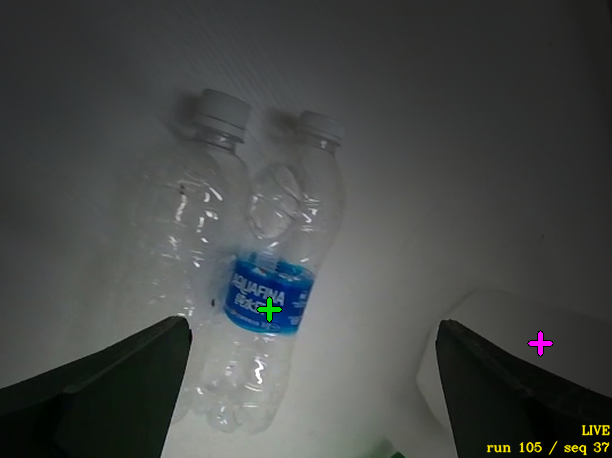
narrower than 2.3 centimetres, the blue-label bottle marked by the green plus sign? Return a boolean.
false
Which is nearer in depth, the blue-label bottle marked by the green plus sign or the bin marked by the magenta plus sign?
the blue-label bottle
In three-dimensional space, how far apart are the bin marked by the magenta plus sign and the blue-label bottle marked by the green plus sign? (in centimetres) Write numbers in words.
twenty-two centimetres
